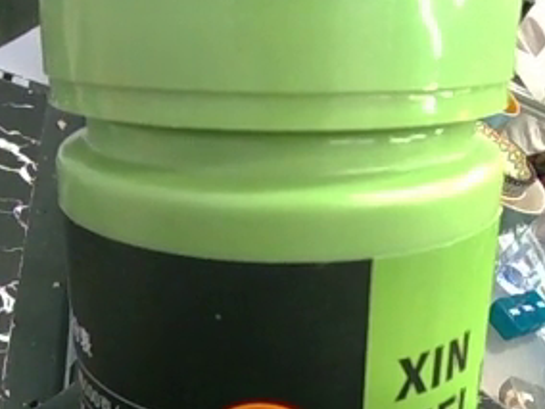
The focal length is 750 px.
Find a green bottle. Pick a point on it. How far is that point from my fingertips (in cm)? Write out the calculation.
Where the fingertips would meet: at (277, 363), depth ≈ 14.9 cm
Green bottle: at (281, 58), depth ≈ 6.2 cm
Ahead = object depth − fingertip depth = 6.2 − 14.9 = -8.7 cm
Right of the fingertips ≈ 0.1 cm
Down from the fingertips ≈ -3.6 cm
Straight-line distance = √(ahead² + right² + down²) = √((-8.7)² + 0.1² + (-3.6)²) = 9.4 cm
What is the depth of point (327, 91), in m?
0.06
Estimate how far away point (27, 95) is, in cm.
67.3
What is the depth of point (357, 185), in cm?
6.8
